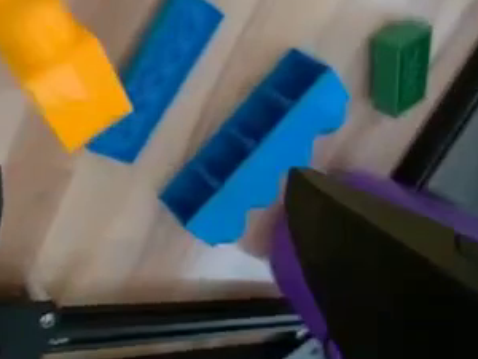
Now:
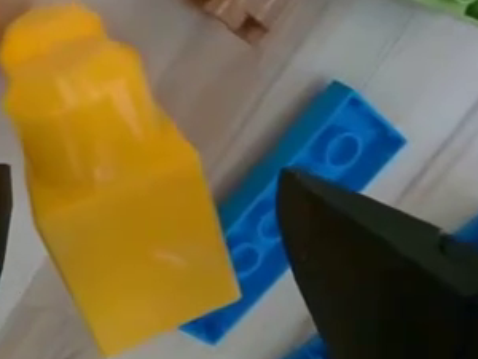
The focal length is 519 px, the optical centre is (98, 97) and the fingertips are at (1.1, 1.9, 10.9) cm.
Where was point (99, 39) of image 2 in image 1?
out of view
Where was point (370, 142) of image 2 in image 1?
[204, 19]
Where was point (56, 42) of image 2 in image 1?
out of view
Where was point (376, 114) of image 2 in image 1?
[205, 0]
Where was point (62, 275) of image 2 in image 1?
[37, 112]
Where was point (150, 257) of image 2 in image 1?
[82, 100]
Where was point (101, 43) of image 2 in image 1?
out of view
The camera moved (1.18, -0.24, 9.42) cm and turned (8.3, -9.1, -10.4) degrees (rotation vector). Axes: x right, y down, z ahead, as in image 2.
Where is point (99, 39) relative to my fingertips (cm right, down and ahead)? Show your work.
Match in image 1: out of view, so can't triangulate
Depth ≈ 10.0 cm
Right of the camera = (x − centre x) × depth / focal length = (99 − 98) × 10.0 / 519 = 0.0 cm
Down from the camera = (y − centre y) × depth / focal length = (39 − 97) × 10.0 / 519 = -1.1 cm
From the fingertips = (right, down, depth) − fingertips = (0.0, -1.1, 10.0) − (1.1, 1.9, 10.9) = (-1.1, -3.0, -0.9) cm
Between the fingers? no
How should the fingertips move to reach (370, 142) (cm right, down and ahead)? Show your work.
Match in image 1: (204, 19)
Lens distortion: small
Corrected for the turn = (204, 19) rotated by (-8.3, 9.1, 10.4) degrees = (298, 121)
Shift in x = 298 − 370 = -72 px
Pixels from centre = 298 − 98 = 200 px
Depth = (focal length × move right − pixels from centre × move ahead) / shift = (519 × 1.18 − 200 × 9.42) / (-72) = (612.42 − 1884) / (-72) = -1271.58 / (-72) = 17.7 cm
Right of the camera = (x − centre x) × depth / focal length = (370 − 98) × 17.7 / 519 = 9.3 cm
Down from the camera = (y − centre y) × depth / focal length = (142 − 97) × 17.7 / 519 = 1.5 cm
From the fingertips = (right, down, depth) − fingertips = (9.3, 1.5, 17.7) − (1.1, 1.9, 10.9) = (8.2, -0.4, 6.8) cm
Between the fingers? no
